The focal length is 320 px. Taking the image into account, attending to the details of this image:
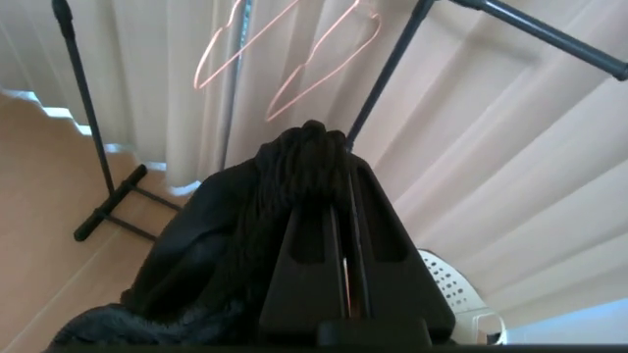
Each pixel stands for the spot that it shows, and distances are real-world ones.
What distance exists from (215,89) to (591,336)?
1.49 metres

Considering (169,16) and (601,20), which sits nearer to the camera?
(601,20)

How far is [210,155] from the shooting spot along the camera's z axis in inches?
48.43

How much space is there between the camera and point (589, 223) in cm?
87.5

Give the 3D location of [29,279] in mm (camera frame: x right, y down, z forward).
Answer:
(-993, 366, 1114)

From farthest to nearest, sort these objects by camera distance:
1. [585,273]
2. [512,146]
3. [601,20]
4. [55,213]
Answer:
[55,213] → [585,273] → [512,146] → [601,20]

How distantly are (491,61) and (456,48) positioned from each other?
0.08m

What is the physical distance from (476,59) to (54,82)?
5.341ft

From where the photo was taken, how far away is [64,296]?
1.11 metres

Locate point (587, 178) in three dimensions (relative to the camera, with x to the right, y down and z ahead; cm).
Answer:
(68.7, 0.7, 78.8)

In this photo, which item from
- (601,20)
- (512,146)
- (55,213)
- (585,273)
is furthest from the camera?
(55,213)

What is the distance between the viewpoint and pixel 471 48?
71.4 cm

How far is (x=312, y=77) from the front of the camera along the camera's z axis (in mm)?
863

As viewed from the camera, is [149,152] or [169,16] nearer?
[169,16]

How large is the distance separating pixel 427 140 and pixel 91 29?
1147 millimetres

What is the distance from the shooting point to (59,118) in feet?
5.10

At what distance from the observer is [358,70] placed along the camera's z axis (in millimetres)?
852

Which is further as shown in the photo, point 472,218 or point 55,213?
point 55,213

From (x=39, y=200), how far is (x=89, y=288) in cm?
45.2

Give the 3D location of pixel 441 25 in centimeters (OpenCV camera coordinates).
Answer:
(27.9, -32.6, 68.5)

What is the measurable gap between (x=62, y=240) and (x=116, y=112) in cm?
55.4

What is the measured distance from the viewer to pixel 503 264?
3.708ft

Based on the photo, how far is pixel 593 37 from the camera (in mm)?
600
